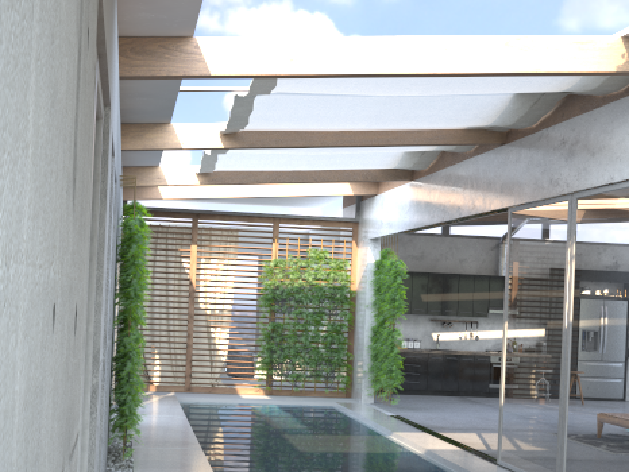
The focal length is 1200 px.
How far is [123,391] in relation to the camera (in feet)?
36.2

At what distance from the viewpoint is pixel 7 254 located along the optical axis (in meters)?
1.07

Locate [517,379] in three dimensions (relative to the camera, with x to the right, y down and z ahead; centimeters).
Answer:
(207, 147, 1217)

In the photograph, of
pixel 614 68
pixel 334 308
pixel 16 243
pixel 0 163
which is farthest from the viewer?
pixel 334 308

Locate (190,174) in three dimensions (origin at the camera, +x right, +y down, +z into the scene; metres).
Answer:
(-1.72, -0.85, 16.73)

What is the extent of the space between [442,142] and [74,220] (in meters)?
10.8

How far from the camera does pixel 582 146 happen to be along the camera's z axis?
10.8 meters

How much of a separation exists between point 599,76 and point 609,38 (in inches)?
36.6

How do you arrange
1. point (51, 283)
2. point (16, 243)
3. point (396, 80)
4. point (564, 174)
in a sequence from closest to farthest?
point (16, 243), point (51, 283), point (396, 80), point (564, 174)

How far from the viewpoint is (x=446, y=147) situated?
14.2m

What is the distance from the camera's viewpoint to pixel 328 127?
39.5 ft

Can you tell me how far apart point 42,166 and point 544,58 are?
7.65m

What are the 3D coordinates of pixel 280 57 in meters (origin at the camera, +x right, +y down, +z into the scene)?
(-0.24, -1.25, 8.44)

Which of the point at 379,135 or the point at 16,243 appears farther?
the point at 379,135

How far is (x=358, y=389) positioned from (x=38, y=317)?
18.9 m

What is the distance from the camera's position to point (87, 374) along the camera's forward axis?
5420 millimetres

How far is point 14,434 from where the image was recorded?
1.21 m

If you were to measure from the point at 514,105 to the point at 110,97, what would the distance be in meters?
6.84

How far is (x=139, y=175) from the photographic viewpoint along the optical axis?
1662 centimetres

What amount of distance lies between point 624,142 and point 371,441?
6.17m

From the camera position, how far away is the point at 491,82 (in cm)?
970

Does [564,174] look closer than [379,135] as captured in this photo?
Yes

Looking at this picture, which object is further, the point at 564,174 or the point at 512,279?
the point at 512,279
